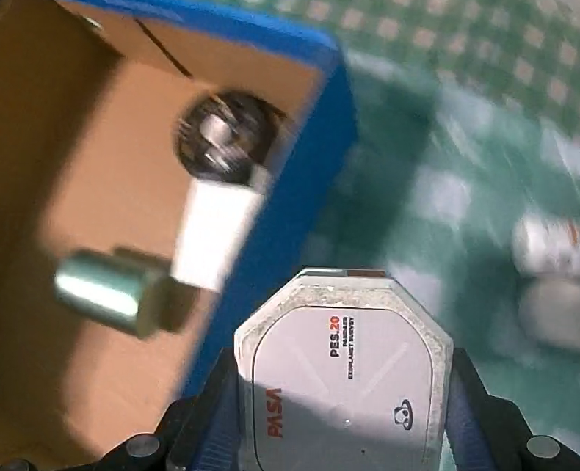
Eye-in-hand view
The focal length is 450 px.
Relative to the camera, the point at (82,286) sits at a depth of 0.240 m.
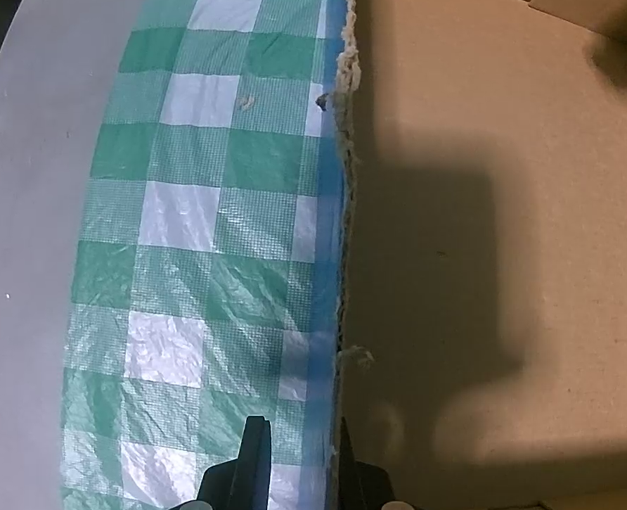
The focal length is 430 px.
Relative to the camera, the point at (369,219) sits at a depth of 0.185 m.
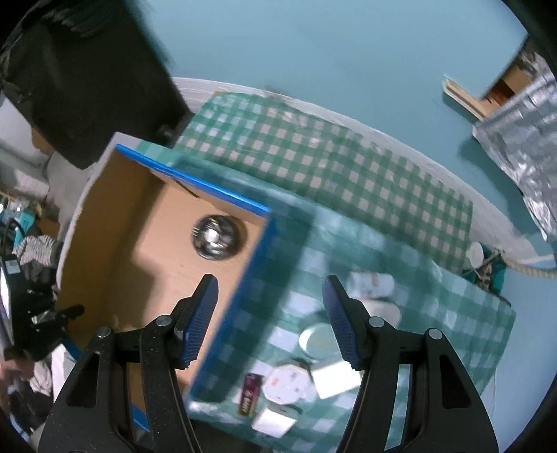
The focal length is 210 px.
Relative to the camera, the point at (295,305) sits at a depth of 0.256 m.
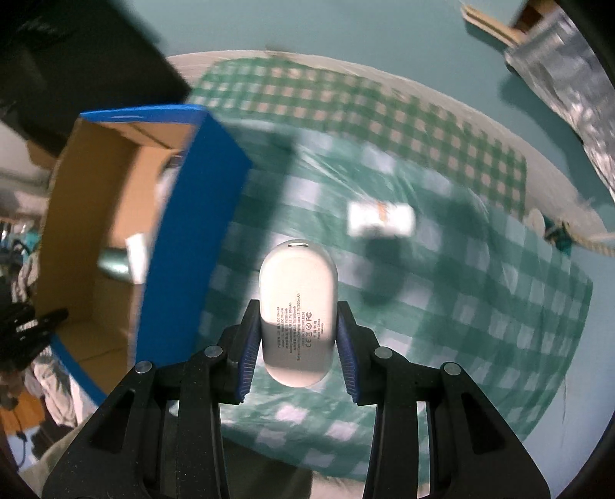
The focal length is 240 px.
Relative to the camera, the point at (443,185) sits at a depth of 0.203 m.
